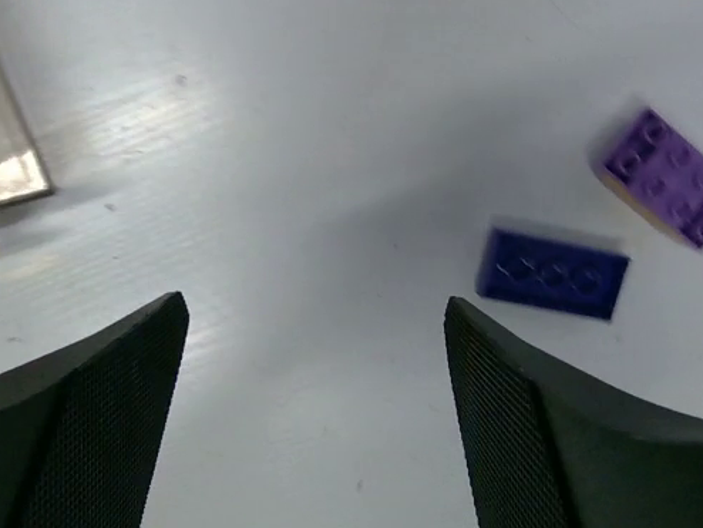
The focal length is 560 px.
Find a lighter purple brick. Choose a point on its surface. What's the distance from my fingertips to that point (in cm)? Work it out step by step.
Where the fingertips would meet: at (312, 304), depth ≈ 14.9 cm
Lighter purple brick: at (673, 177), depth ≈ 23.5 cm
Forward = object depth - fingertip depth = 23.5 - 14.9 = 8.6 cm
Right of the fingertips ≈ 15.0 cm
Down from the fingertips ≈ -4.4 cm
Total distance = √(forward² + right² + down²) = √(8.6² + 15.0² + (-4.4)²) = 17.8 cm
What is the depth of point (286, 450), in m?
0.27
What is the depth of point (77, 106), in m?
0.23
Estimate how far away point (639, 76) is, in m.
0.24
